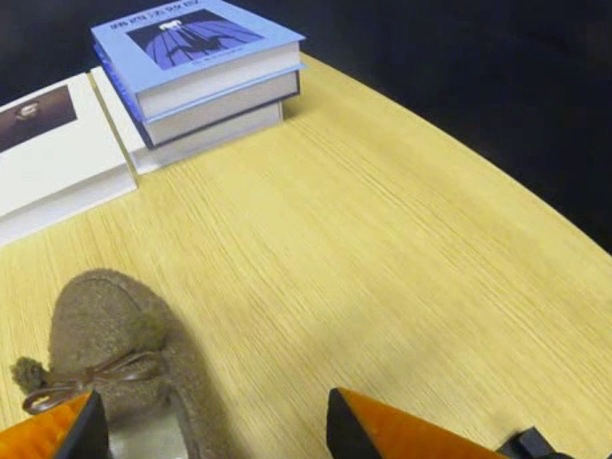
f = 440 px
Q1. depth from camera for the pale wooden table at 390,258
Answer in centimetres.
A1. 31.5 cm

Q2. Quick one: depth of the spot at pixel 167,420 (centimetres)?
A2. 16.9 cm

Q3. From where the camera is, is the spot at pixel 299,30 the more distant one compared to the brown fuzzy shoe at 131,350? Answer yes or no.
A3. yes

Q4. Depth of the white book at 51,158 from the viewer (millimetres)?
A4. 372 mm

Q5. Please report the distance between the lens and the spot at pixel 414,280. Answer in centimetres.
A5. 29.9 cm

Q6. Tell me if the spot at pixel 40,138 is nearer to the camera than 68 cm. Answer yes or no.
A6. yes

